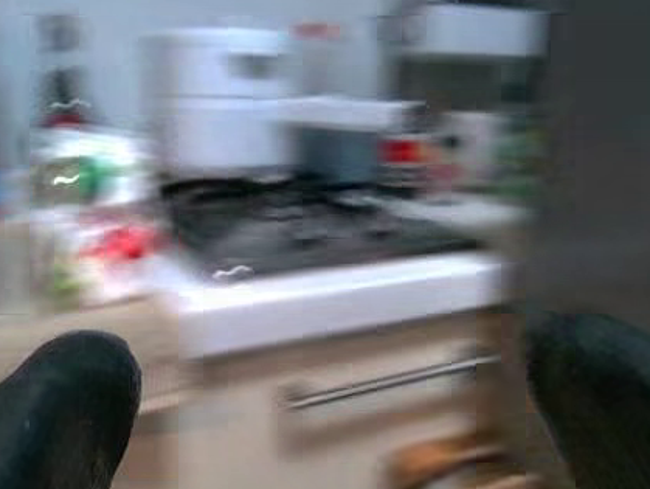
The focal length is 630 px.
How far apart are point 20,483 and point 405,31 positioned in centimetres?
113.7

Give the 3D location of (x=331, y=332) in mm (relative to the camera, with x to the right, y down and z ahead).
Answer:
(4, 76, 532)

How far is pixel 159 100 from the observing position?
0.841 m

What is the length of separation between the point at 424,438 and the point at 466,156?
1.922 ft

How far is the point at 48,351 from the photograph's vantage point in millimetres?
81

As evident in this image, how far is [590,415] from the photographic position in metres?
0.085

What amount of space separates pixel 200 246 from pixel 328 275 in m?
0.136

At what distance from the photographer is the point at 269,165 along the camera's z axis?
84.7cm

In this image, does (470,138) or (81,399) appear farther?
(470,138)

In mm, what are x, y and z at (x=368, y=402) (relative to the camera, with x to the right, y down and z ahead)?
(40, 150, 587)

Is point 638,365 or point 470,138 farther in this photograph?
point 470,138

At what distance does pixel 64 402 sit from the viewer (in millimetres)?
72

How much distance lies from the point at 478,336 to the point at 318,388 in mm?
187

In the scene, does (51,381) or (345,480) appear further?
(345,480)

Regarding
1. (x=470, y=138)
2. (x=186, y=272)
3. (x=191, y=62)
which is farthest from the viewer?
(x=470, y=138)

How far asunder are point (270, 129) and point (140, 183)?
39.6 centimetres

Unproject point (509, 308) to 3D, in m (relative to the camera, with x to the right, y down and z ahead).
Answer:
(0.169, 0.060, 0.590)

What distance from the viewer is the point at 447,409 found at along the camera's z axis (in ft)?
2.130

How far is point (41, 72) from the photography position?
897 mm

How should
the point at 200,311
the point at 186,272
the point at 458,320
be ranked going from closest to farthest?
the point at 200,311
the point at 186,272
the point at 458,320

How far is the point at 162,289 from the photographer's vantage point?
45.9 centimetres

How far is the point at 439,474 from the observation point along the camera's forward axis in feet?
1.967

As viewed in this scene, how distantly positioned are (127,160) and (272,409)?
0.779 ft
